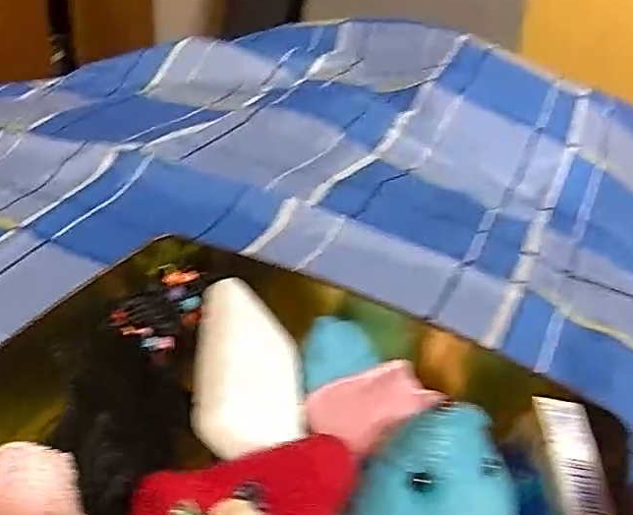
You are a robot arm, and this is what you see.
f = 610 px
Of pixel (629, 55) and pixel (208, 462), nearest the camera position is pixel (208, 462).
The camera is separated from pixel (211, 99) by 696 millimetres.
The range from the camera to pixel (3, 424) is 252 millimetres.
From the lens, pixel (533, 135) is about 651 millimetres away.
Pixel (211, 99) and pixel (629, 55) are 668 millimetres apart.
